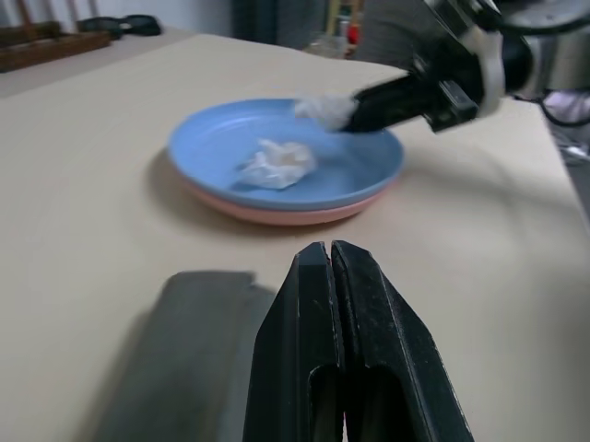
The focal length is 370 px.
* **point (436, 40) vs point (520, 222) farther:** point (520, 222)
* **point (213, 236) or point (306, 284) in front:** point (306, 284)
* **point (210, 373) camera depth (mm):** 154
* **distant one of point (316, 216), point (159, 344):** point (316, 216)
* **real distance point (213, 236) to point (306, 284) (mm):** 195
